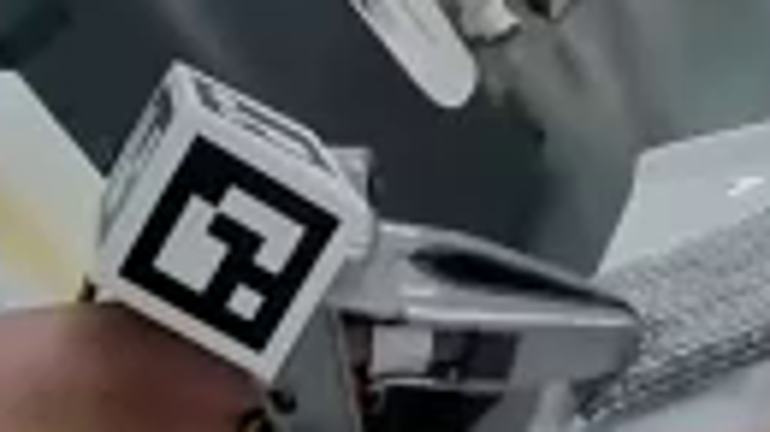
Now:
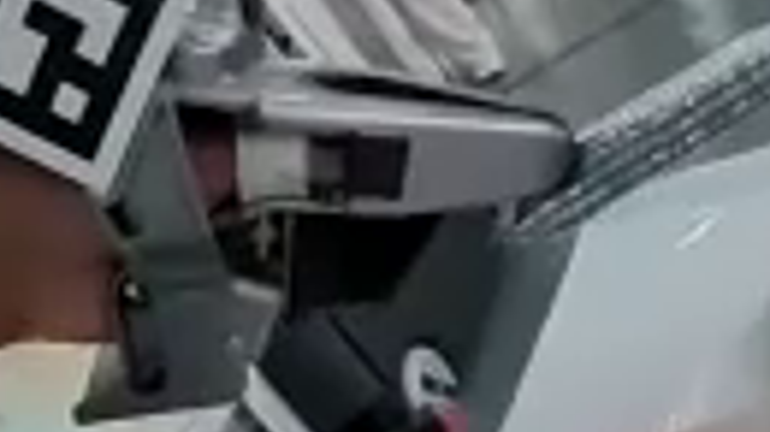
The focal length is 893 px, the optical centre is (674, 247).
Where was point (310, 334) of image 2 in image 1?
hidden
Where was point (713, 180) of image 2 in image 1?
out of view
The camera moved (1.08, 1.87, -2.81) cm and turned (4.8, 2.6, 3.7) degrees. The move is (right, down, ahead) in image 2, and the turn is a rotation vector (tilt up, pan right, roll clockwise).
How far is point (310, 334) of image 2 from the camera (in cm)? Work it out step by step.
Same point in image 1: hidden, so can't triangulate
Depth ≈ 110.3 cm
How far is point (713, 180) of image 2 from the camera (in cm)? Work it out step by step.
Same point in image 1: out of view, so can't triangulate
Depth ≈ 52.2 cm
